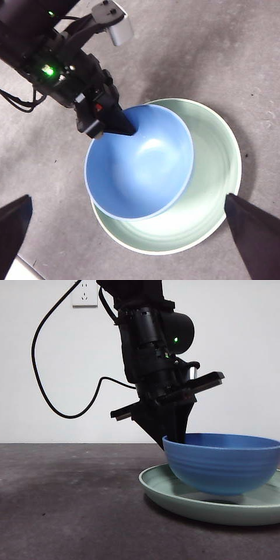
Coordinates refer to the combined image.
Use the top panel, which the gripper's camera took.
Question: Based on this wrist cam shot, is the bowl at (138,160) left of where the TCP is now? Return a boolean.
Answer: false

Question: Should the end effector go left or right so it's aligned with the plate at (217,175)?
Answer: right

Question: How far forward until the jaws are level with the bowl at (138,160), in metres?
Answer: roughly 0.222 metres

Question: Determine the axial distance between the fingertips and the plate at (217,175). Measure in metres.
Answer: roughly 0.174 metres

